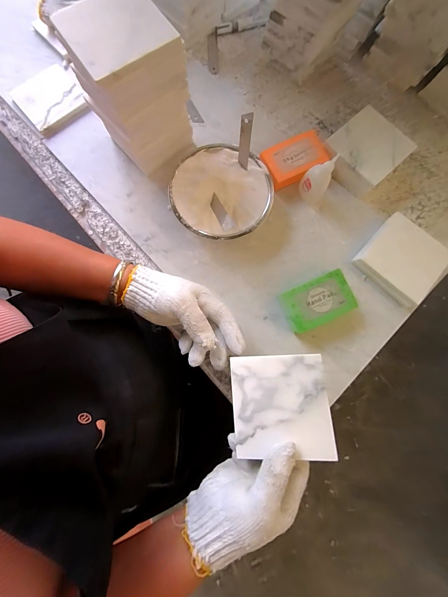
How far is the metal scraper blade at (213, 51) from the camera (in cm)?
50.4
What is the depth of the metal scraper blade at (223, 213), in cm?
39.1
